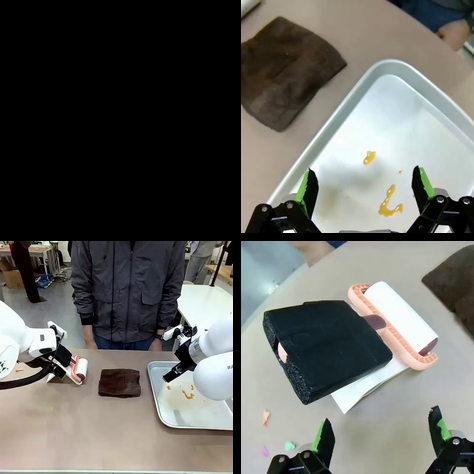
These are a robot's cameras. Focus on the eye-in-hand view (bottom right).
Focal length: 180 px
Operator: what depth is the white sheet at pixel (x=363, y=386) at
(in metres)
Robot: Estimated at 0.165 m.
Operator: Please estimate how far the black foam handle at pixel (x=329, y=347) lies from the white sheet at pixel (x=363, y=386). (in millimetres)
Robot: My estimate is 61 mm.
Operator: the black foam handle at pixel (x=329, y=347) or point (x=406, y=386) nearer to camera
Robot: The closer one is the black foam handle at pixel (x=329, y=347).
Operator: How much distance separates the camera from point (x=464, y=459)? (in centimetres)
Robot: It's 7.5 cm away.
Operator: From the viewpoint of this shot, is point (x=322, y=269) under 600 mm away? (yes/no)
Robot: yes
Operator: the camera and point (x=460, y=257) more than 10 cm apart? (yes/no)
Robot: yes
